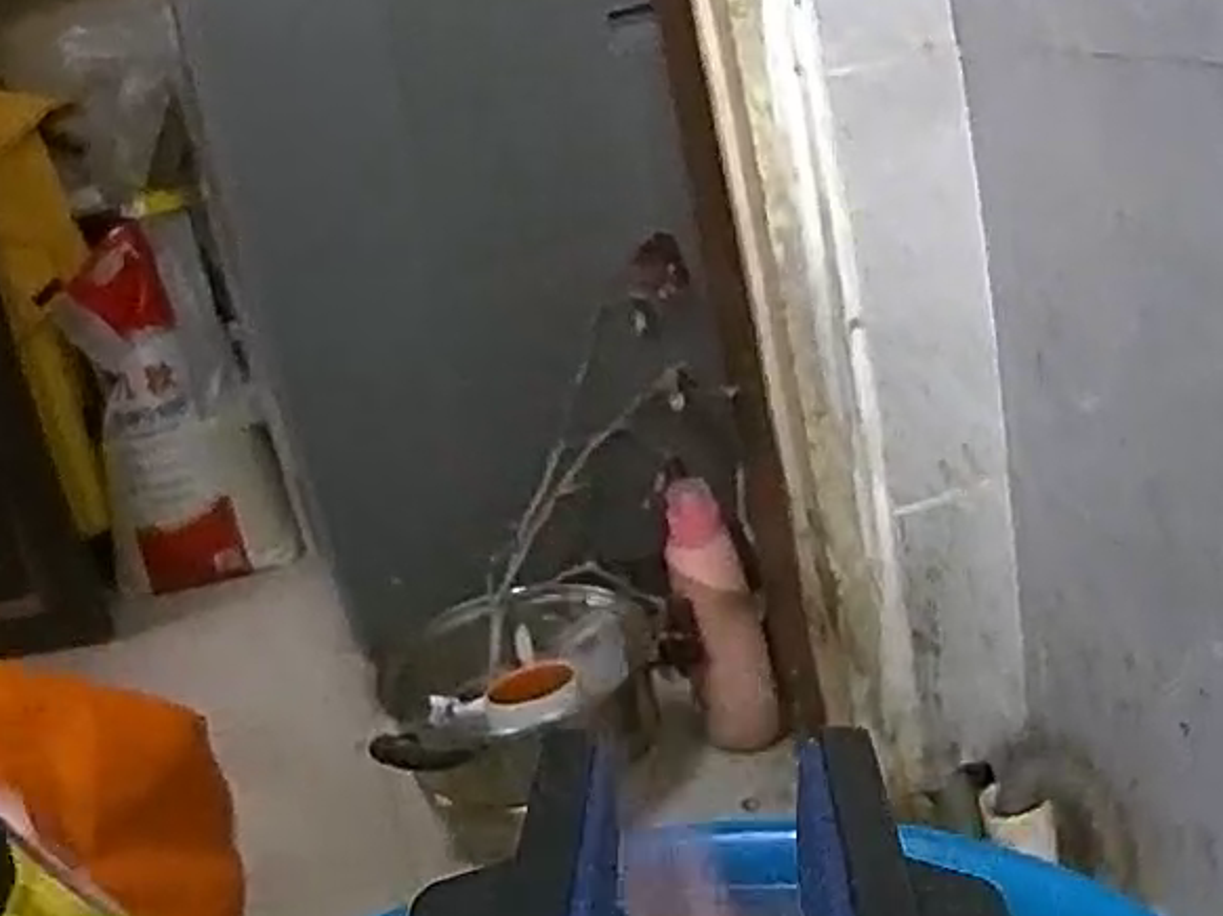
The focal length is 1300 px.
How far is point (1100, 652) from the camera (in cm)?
82.6
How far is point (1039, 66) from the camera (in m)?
0.70
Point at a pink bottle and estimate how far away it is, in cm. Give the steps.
Position in the image: (736, 685)
Opposite edges: (688, 478), (750, 750)
Span in pixels = sqrt((750 - 688)**2 + (750 - 478)**2) = 279 px
Actual span ~ 23.8 cm
Depth = focal length * actual span / span in pixels = 1300 * 23.8 / 279 = 110.9 cm
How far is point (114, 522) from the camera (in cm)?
161.5
